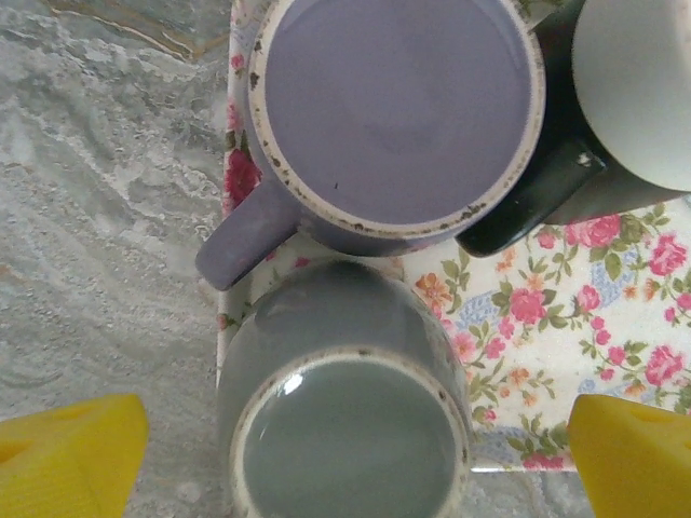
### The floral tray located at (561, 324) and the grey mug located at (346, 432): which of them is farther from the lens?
The floral tray.

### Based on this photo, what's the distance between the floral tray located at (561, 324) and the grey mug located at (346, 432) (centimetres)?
Roughly 14.8 centimetres.

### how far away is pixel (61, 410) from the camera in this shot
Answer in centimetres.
Roughly 8.2 centimetres.

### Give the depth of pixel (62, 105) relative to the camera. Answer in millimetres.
Roughly 182 millimetres.

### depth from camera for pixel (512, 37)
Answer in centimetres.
Roughly 10.4 centimetres.

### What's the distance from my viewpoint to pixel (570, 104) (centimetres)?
Roughly 12.4 centimetres.

